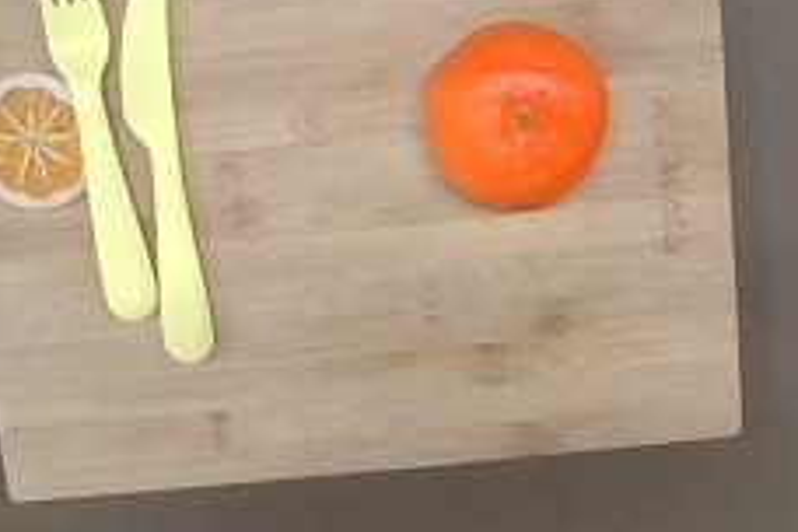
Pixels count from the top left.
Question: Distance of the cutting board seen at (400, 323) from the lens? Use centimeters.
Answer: 59.4 centimeters.

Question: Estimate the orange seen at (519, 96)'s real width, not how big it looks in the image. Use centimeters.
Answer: Approximately 7.1 centimeters.

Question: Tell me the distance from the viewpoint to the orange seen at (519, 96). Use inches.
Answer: 20.6 inches from the camera.

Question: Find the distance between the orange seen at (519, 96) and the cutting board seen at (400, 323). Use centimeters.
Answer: About 12.6 centimeters, straight-line.

